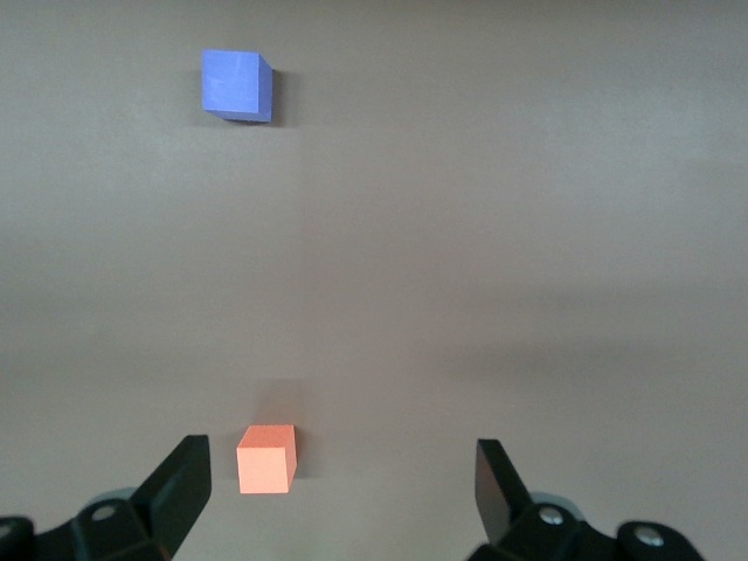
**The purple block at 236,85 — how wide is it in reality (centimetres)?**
8 cm

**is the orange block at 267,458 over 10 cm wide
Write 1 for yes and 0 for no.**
0

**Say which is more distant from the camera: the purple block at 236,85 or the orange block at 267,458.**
the orange block

